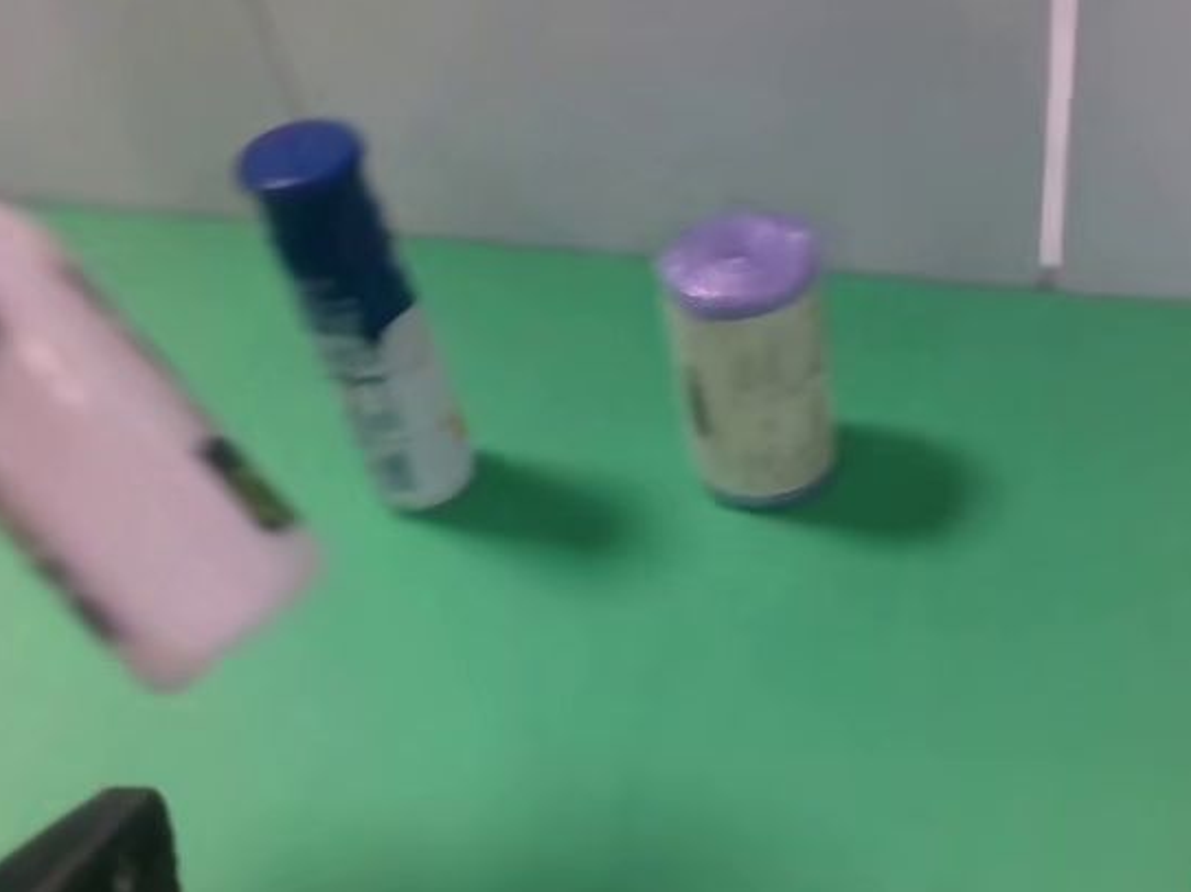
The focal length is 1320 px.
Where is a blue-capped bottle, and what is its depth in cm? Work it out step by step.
Pixel: (349, 312)
Edges: (312, 335), (416, 293)
Apparent size = √((416 − 312)² + (335 − 293)²) = 112 px
Real size ≈ 4.2 cm
Distance = focal length × real size / apparent size = 1320 × 4.2 / 112 = 49.5 cm
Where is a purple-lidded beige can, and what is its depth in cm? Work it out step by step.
Pixel: (749, 353)
Edges: (728, 215), (779, 502)
Apparent size = √((779 − 728)² + (502 − 215)²) = 291 px
Real size ≈ 11.7 cm
Distance = focal length × real size / apparent size = 1320 × 11.7 / 291 = 53.1 cm
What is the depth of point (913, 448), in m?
0.56
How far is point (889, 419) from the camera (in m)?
0.58
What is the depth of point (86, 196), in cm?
80.6
